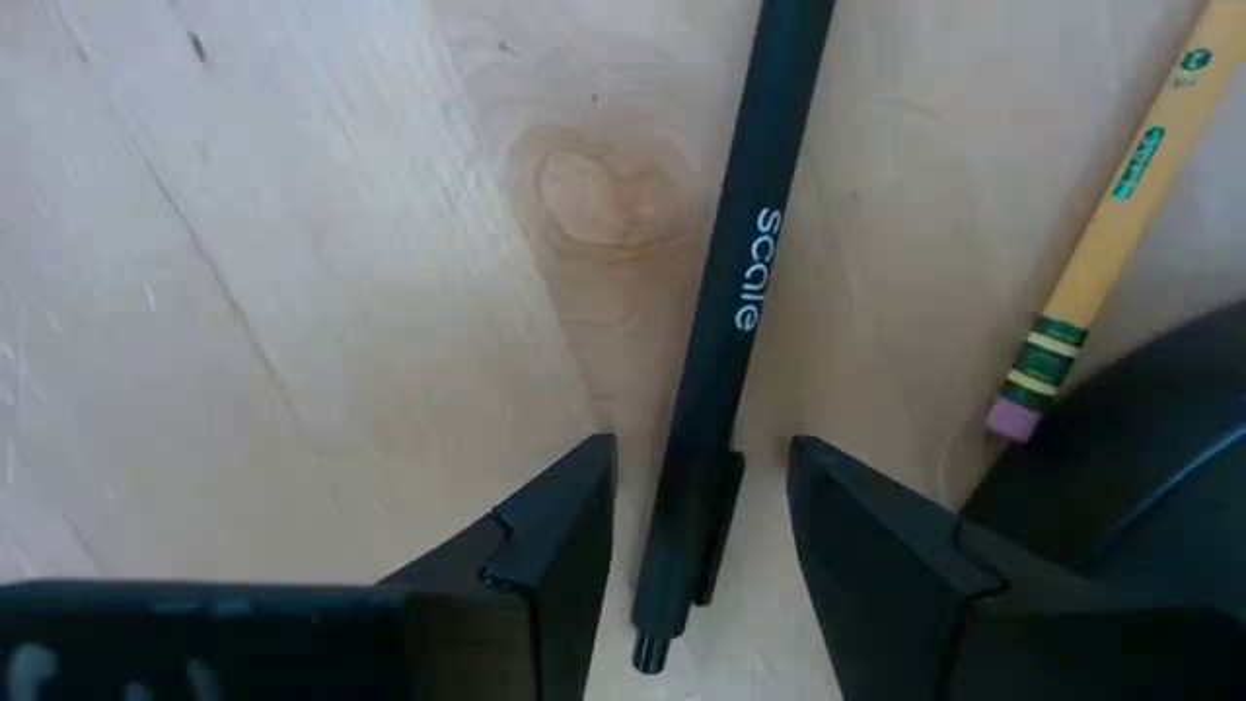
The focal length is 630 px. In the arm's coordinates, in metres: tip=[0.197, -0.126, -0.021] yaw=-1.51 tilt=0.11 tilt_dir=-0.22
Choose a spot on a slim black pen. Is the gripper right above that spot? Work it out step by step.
Slim black pen: pixel (731, 333)
Spot straight below the gripper: (686, 467)
Error right in the image ≈ 0.006 m
Error up in the image ≈ 0.025 m
Image right, in the arm's axes = (cos(yaw), sin(yaw)) = (cos(-1.51), sin(-1.51)) = (0.061, -0.998)
Image up, in the arm's axes = (-sin(yaw), cos(yaw)) = (0.998, 0.061)
Move = error right × image right + error up × image up = 0.006 × (0.061, -0.998) + 0.025 × (0.998, 0.061) = (0.025, -0.004) m
Target = tip + move = (0.197, -0.126) + (0.025, -0.004) = (0.222, -0.130) m
Length of the move = √(0.025² + (-0.004)²) = 0.025 m
Lined up (within 0.02 m)? 0.025 ≥ 0.02, so no
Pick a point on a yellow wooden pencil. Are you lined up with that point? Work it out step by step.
Yellow wooden pencil: pixel (1091, 254)
Spot straight below the gripper: (686, 467)
Error right in the image ≈ 0.060 m
Error up in the image ≈ 0.036 m
Image right, in the arm's axes = (cos(yaw), sin(yaw)) = (cos(-1.51), sin(-1.51)) = (0.061, -0.998)
Image up, in the arm's axes = (-sin(yaw), cos(yaw)) = (0.998, 0.061)
Move = error right × image right + error up × image up = 0.060 × (0.061, -0.998) + 0.036 × (0.998, 0.061) = (0.040, -0.058) m
Target = tip + move = (0.197, -0.126) + (0.040, -0.058) = (0.237, -0.184) m
Length of the move = √(0.040² + (-0.058)²) = 0.070 m
Lined up (within 0.02 m)? 0.070 ≥ 0.02, so no
